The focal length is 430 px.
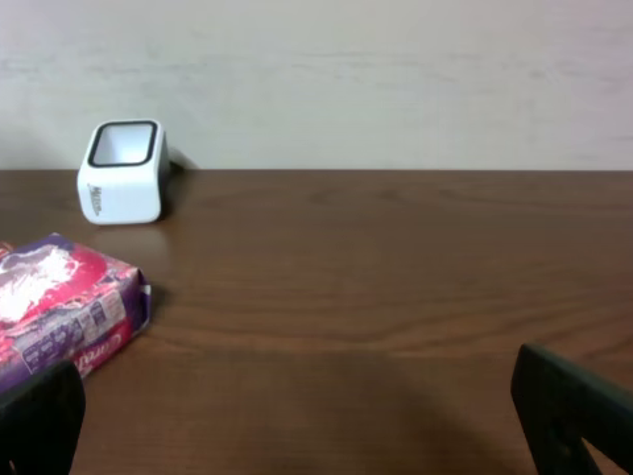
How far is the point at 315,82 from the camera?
1.797 ft

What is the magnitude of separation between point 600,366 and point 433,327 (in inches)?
4.59

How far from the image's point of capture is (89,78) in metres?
0.543

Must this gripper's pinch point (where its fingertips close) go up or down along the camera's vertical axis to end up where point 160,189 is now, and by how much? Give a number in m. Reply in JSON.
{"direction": "up", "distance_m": 0.088}

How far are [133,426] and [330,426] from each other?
12.4 cm

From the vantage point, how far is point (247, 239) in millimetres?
452

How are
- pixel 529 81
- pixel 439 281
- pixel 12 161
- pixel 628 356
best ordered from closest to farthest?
pixel 628 356
pixel 439 281
pixel 529 81
pixel 12 161

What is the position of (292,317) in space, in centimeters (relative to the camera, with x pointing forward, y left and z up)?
(35.2, 2.1, -6.6)

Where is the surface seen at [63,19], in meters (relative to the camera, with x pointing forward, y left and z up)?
(0.508, 0.316, 0.273)

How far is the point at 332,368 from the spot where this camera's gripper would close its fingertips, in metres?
0.223

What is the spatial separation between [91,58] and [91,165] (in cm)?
18.6

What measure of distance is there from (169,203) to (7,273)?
238mm

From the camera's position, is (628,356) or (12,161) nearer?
(628,356)

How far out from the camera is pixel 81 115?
0.568 metres

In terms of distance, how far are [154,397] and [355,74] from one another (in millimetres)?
439

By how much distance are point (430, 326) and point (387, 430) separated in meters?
0.104

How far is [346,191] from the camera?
0.552m

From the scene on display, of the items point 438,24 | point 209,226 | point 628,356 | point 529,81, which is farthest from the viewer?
point 529,81

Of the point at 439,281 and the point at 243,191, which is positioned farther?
the point at 243,191

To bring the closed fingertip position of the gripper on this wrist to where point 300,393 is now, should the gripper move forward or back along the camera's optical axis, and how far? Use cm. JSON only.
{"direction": "forward", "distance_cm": 19.5}

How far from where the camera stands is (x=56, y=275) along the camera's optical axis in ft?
0.968

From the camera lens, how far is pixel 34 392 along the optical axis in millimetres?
76

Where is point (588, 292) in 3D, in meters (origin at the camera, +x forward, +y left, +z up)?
(0.391, -0.239, -0.048)

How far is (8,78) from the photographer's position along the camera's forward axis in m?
0.543

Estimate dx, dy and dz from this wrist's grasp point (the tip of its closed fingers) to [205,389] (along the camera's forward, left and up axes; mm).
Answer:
(195, 70, -70)

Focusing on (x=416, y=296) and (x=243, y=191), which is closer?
(x=416, y=296)

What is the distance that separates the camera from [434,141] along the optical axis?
1.949 ft
